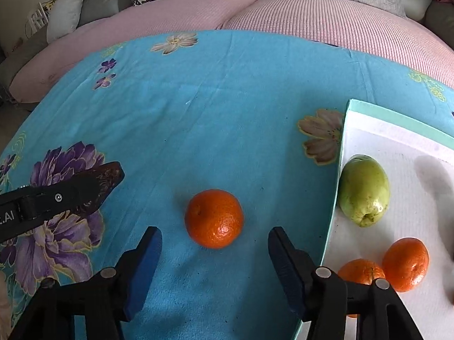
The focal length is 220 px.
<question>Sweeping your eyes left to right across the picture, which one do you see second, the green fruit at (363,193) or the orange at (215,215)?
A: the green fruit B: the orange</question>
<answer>A</answer>
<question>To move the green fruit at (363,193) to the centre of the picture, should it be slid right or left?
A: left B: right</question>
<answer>A</answer>
